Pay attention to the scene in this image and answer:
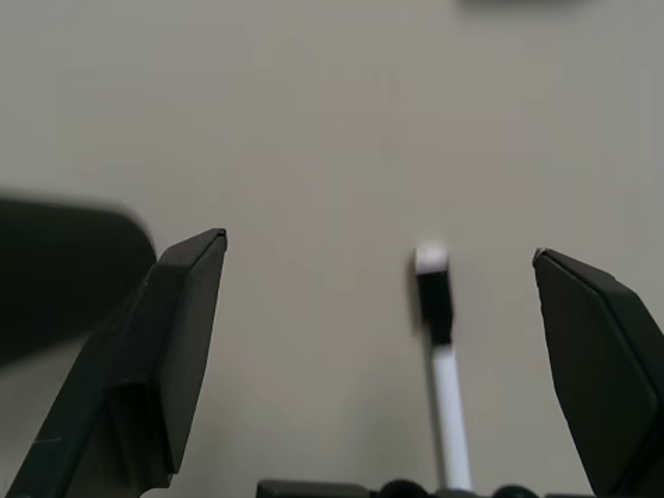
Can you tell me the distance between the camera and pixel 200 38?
0.26 m

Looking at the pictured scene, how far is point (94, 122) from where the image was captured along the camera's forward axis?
0.919 ft

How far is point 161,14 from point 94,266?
12.8cm

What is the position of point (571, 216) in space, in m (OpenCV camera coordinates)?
(0.098, -0.014, 0.227)

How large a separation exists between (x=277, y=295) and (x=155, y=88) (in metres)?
0.12

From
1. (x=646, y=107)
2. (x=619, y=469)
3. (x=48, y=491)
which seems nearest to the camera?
(x=48, y=491)

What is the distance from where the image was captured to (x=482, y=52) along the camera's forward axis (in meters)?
0.23

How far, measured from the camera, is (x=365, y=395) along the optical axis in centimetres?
26.1

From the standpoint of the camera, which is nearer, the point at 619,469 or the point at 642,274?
the point at 619,469

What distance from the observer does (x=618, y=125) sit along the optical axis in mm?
218

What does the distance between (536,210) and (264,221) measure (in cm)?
12.2

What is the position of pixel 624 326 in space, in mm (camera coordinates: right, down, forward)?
(48, 13, 91)

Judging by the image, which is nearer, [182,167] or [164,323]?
[164,323]

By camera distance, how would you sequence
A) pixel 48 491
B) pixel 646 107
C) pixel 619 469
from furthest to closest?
pixel 646 107
pixel 619 469
pixel 48 491

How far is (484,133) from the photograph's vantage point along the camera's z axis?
232 millimetres

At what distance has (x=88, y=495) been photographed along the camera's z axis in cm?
6.9

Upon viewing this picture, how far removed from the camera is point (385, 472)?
263 millimetres

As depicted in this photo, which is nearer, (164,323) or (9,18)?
(164,323)

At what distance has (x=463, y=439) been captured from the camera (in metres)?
0.25

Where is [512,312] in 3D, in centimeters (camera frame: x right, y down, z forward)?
(7.7, 2.7, 23.9)

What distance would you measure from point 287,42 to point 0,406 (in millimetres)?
251

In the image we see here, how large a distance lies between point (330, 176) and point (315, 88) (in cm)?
4.1

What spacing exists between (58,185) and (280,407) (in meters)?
0.17
